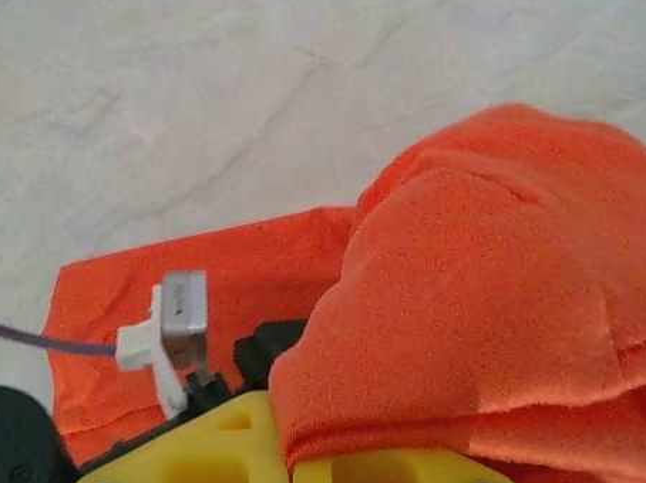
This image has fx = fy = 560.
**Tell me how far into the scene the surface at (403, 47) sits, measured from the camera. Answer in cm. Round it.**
Roughly 35 centimeters from the viewpoint.

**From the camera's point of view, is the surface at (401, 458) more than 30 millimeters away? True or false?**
True.

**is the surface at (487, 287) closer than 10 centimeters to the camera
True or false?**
True.

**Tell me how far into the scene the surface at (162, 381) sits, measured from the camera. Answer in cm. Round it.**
Around 28 centimeters.

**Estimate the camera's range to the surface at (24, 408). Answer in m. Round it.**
The camera is 0.18 meters from the surface at (24, 408).

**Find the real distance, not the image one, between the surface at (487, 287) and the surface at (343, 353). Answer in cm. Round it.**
Around 2 centimeters.

